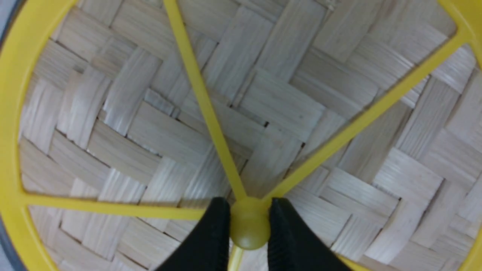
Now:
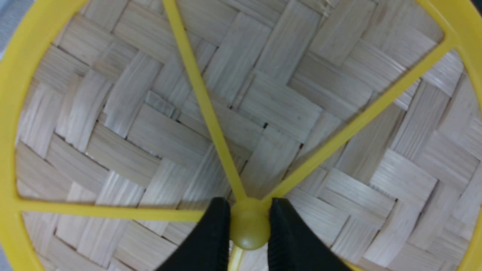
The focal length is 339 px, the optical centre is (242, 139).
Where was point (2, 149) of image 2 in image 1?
out of view
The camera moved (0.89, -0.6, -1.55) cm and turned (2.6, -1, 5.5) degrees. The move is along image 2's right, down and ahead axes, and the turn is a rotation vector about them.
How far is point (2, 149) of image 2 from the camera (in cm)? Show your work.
Match in image 1: out of view, so can't triangulate
Estimated depth ~ 13.4 cm
